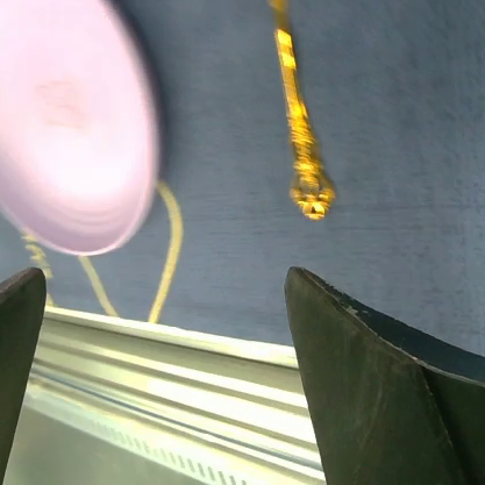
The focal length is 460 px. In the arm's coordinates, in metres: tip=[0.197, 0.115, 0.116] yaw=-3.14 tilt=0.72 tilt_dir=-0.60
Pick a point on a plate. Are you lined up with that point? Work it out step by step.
Plate: pixel (48, 95)
Going straight down, the gripper lands at: (292, 170)
Offset right in the image ~ -0.174 m
Offset up in the image ~ 0.010 m
Image right, in the arm's axes = (cos(yaw), sin(yaw)) = (cos(-3.14), sin(-3.14)) = (-1.000, -0.002)
Image up, in the arm's axes = (-sin(yaw), cos(yaw)) = (0.002, -1.000)
Move = offset right * image right + offset up * image up = -0.174 * (-1.000, -0.002) + 0.010 * (0.002, -1.000) = (0.174, -0.010) m
Goal = tip + move = (0.197, 0.115) + (0.174, -0.010) = (0.371, 0.105) m
Distance to move = sqrt(0.174**2 + (-0.010)**2) = 0.174 m
Lined up (within 0.02 m)? 0.174 >= 0.02, so no
